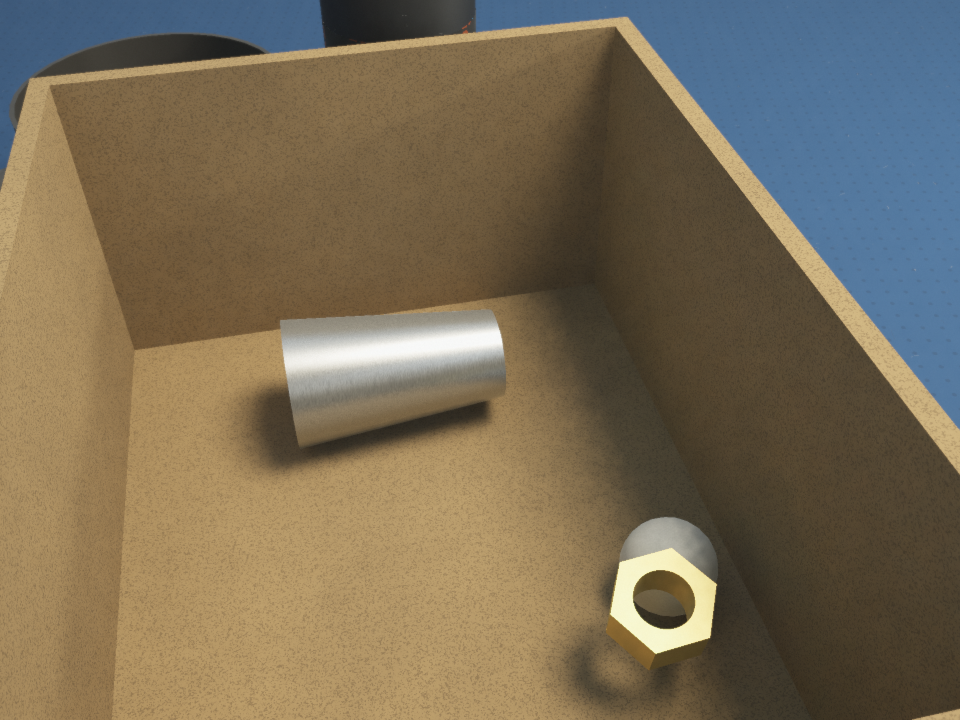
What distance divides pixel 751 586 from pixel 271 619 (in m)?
0.22

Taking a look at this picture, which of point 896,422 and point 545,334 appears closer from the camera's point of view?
point 896,422

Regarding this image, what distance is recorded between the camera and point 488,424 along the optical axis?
0.54 metres

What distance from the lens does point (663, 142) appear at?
1.553 feet

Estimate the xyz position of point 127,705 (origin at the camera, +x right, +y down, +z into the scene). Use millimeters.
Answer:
(-147, 144, 416)

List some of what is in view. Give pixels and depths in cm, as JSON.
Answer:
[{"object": "nut", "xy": [670, 581], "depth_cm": 40.4}]

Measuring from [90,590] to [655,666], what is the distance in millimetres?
231

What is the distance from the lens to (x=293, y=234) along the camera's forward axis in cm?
55.6

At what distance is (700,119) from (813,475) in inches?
6.54

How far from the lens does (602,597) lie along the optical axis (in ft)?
1.49

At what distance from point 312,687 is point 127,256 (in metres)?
0.26

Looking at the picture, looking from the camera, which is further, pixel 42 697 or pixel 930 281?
pixel 930 281

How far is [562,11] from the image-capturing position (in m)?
0.95

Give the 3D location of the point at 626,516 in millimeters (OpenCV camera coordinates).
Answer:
(72, 76, 488)

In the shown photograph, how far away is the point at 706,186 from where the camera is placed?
431 millimetres

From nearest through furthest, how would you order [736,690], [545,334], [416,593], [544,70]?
[736,690] → [416,593] → [544,70] → [545,334]

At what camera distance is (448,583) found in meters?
0.46

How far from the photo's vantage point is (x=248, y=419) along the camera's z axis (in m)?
0.54
